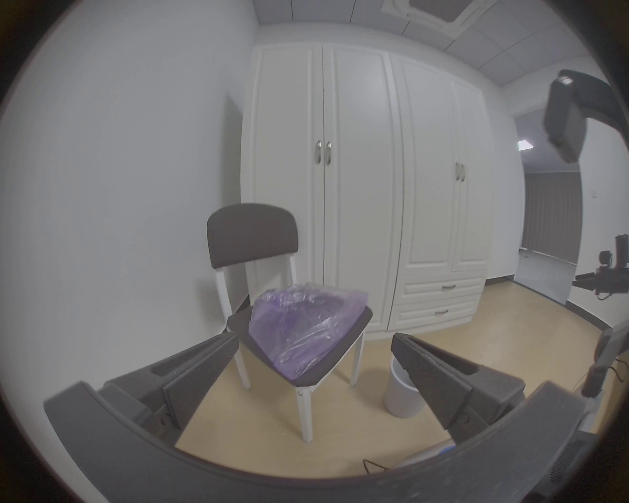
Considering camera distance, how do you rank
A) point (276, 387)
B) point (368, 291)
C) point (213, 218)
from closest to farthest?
point (213, 218)
point (276, 387)
point (368, 291)

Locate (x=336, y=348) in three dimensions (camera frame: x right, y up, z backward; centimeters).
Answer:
(5.7, -24.2, -38.9)

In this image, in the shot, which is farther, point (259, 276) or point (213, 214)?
point (259, 276)

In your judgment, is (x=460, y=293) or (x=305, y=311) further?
(x=460, y=293)

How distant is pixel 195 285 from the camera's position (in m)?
0.69

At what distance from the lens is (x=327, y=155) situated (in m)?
0.71

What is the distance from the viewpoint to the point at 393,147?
2.309 ft

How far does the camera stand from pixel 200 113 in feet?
1.97

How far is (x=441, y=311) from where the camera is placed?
921 millimetres

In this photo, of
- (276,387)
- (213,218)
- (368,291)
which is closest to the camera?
(213,218)

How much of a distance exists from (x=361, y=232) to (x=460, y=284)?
2.614 feet

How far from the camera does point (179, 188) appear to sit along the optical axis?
0.58 m

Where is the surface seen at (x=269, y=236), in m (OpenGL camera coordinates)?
(-0.169, 0.056, -0.629)

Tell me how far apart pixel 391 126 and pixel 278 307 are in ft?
3.12

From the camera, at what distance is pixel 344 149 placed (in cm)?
70.6

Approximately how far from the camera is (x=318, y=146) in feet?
2.29

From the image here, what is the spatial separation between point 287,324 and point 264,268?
18.33 inches

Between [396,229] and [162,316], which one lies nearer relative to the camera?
[162,316]

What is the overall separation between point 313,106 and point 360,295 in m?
0.86

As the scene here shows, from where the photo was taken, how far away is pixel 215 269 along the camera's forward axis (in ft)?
1.61

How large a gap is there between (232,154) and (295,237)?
2.716 ft

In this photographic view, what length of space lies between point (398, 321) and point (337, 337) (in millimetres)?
729

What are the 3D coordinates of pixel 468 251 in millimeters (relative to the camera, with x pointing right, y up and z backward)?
(975, -1, -835)
